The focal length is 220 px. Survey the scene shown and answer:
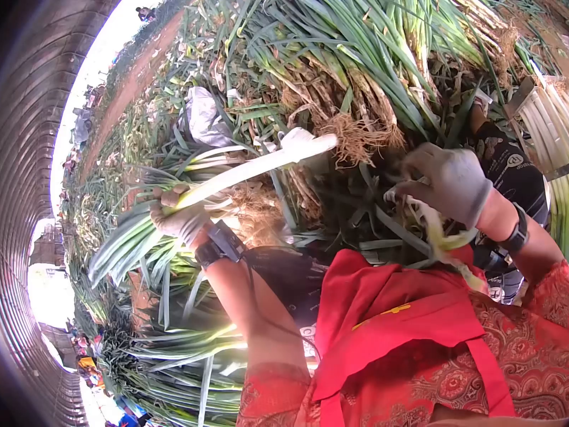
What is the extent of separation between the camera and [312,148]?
0.338 metres

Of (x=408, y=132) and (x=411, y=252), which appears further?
(x=408, y=132)

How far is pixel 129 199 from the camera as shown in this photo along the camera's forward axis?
5.341ft

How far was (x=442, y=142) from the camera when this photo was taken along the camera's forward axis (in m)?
0.485

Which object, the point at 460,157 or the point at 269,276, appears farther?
the point at 269,276

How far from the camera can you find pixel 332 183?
67.8cm

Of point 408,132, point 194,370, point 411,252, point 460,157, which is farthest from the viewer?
point 194,370

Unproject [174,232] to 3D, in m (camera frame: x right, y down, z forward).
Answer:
(-0.198, 0.033, 0.357)

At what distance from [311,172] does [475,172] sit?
54.1 centimetres

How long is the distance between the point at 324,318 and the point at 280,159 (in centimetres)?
30.0

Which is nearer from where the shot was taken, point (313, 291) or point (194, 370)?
point (313, 291)

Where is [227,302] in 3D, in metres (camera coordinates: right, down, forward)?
(-0.100, 0.150, 0.343)

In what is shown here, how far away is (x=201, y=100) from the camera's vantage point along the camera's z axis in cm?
100.9

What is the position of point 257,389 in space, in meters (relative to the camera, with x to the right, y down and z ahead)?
(-0.042, 0.217, 0.204)

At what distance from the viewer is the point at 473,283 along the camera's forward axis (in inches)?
11.27

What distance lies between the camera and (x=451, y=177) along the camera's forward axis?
18.7 cm

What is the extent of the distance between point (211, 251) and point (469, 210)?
1.250ft

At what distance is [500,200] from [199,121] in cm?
121.8

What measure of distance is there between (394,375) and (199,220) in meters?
0.378

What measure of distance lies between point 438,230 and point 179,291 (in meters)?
0.994

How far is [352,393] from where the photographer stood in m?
0.176

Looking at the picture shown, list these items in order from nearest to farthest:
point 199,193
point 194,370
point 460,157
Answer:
point 460,157 → point 199,193 → point 194,370

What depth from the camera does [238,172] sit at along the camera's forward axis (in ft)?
1.170
